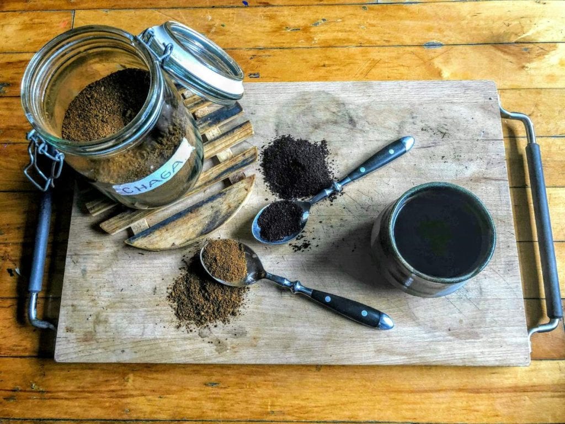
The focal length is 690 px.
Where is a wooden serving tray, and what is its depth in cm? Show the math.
Location: (336, 250)
Edges: (59, 332), (506, 186)
Size in pixels = √((506 − 59)² + (332 − 186)²) = 470 px
Real size ≈ 40.2 cm
Distance = focal length × real size / size in pixels = 690 × 40.2 / 470 = 59.0 cm
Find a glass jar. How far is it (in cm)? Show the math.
Location: (152, 131)
Edges: (28, 65), (201, 141)
Size in pixels = √((201 − 28)² + (141 − 65)²) = 189 px
Real size ≈ 14.6 cm
Distance = focal length × real size / size in pixels = 690 × 14.6 / 189 = 53.3 cm
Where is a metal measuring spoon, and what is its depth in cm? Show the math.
Location: (310, 292)
Edges: (200, 252), (393, 325)
Size in pixels = √((393 − 200)² + (325 − 252)²) = 206 px
Real size ≈ 17.2 cm
Distance = focal length × real size / size in pixels = 690 × 17.2 / 206 = 57.6 cm
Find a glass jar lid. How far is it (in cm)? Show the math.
Location: (195, 62)
Edges: (149, 27), (241, 95)
Size in pixels = √((241 − 149)² + (95 − 27)²) = 114 px
Real size ≈ 8.7 cm
Distance = focal length × real size / size in pixels = 690 × 8.7 / 114 = 52.7 cm
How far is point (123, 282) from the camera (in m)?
0.59
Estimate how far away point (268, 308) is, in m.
0.58
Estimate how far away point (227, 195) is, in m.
0.60
